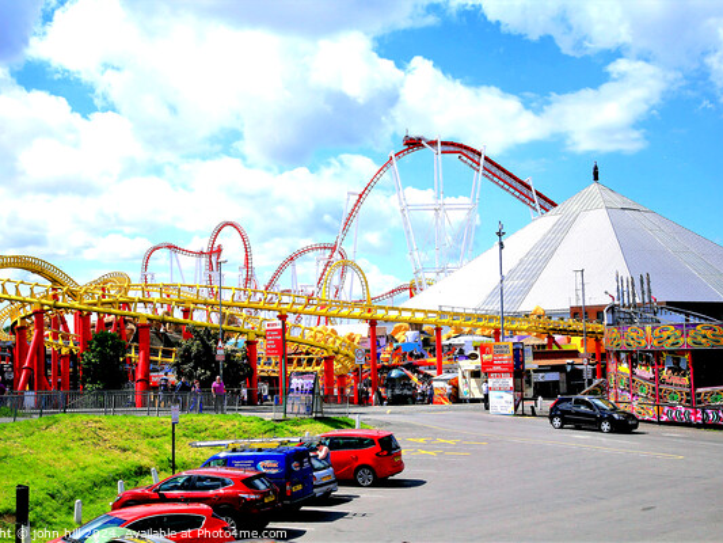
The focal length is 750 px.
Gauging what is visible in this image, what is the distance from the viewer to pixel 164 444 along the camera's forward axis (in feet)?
77.2

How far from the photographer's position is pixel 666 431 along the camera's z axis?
32598mm

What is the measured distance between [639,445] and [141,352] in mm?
30872

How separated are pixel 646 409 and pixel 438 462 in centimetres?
1729

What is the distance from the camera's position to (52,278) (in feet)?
177

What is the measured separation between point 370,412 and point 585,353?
18.4 metres

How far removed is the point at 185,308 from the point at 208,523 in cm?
4740

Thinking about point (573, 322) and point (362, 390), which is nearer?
point (362, 390)

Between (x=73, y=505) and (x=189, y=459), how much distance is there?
5844mm

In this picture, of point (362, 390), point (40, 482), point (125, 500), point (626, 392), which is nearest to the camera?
point (125, 500)

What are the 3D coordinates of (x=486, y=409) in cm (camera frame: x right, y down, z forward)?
(772, 853, 4625)

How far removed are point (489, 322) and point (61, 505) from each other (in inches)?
2253

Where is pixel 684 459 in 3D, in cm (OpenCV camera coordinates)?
(995, 580, 2310)

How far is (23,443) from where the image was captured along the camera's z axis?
2033 centimetres

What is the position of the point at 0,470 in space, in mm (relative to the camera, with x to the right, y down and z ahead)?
(-8617, 4746, 17695)

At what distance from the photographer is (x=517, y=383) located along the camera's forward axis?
5633 cm

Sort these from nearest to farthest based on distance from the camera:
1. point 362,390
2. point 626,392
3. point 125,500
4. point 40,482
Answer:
point 125,500 < point 40,482 < point 626,392 < point 362,390

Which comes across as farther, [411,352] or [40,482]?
[411,352]

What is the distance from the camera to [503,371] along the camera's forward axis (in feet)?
137

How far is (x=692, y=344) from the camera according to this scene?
34.4 meters

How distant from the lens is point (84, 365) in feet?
168

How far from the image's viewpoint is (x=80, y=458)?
2007 cm

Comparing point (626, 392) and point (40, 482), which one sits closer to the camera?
point (40, 482)
